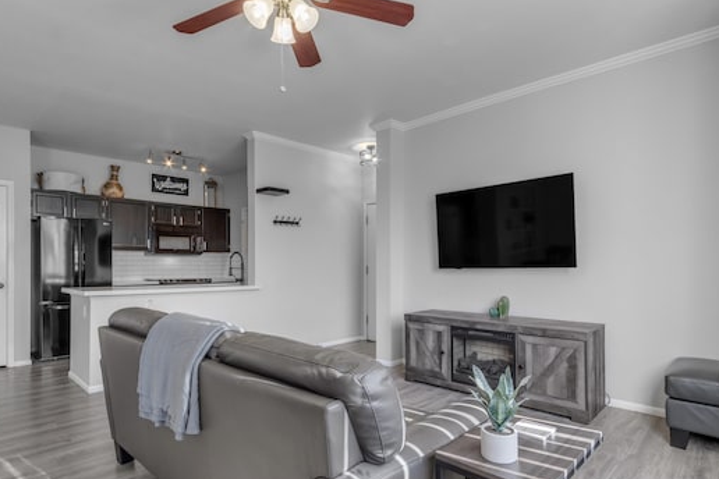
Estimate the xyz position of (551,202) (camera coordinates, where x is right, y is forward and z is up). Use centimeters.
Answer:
(162, 360, 31)

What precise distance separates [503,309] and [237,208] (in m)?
5.01

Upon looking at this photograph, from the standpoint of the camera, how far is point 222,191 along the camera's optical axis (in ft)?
24.8

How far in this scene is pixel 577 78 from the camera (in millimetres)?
3604

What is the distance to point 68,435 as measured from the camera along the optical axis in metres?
2.82

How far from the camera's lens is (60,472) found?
7.52 feet

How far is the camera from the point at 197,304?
4.55 metres

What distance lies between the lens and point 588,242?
3.49 metres

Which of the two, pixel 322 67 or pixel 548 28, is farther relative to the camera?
pixel 322 67

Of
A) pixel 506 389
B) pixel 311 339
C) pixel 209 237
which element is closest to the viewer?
pixel 506 389

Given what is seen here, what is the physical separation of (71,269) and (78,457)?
3.52 metres

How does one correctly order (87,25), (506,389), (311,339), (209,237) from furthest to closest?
(209,237) → (311,339) → (87,25) → (506,389)

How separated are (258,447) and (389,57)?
115 inches

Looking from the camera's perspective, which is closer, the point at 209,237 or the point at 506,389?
the point at 506,389

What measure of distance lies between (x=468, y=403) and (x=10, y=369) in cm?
524

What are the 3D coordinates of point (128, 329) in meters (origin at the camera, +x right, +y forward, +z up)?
(-1.18, 2.16, -0.46)

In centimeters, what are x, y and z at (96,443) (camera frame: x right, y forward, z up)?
(-170, 268, -132)

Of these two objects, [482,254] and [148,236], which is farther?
[148,236]

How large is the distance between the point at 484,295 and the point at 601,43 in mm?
2252

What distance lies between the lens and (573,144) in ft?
11.9

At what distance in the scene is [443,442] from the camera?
1369 mm

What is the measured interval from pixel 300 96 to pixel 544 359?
312 centimetres

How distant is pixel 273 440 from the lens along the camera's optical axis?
1256 millimetres
